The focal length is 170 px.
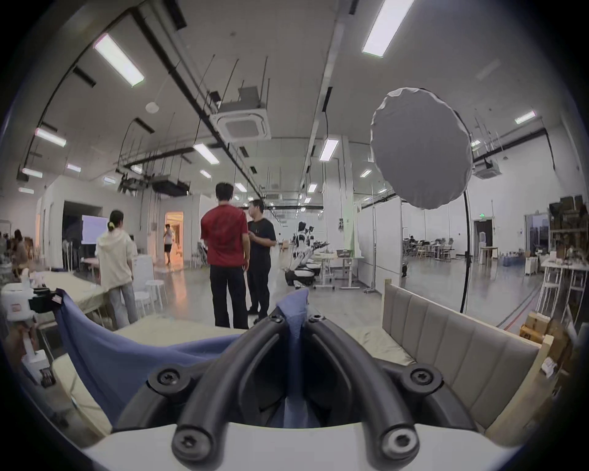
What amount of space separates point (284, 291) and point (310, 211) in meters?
5.47

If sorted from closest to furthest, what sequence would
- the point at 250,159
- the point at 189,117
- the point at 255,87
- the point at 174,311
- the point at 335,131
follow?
the point at 174,311
the point at 255,87
the point at 189,117
the point at 335,131
the point at 250,159

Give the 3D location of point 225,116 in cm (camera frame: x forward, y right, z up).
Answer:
(246.9, -121.5, 212.3)

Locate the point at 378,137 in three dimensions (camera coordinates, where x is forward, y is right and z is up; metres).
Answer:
(1.087, 0.632, 0.746)

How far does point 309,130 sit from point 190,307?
6.69m

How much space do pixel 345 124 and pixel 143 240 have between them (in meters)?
9.41

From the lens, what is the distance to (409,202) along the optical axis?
1.14 metres

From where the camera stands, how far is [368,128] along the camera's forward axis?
213.12 inches

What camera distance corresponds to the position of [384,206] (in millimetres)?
2954

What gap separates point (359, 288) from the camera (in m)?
3.71

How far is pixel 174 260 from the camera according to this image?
672.9 cm

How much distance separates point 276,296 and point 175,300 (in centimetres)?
207.8

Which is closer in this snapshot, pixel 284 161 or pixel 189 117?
pixel 189 117

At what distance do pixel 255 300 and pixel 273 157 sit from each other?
722.3 centimetres

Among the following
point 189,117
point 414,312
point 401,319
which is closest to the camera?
point 414,312

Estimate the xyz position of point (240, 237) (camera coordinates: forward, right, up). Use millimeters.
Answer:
(1666, -530, -19)

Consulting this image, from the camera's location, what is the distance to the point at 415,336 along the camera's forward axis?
0.70 m

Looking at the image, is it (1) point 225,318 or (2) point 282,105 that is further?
(2) point 282,105

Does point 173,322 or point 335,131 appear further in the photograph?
point 335,131

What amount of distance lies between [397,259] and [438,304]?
2123mm

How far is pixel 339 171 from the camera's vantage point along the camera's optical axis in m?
6.35

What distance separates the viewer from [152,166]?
18.199 ft

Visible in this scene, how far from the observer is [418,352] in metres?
0.63
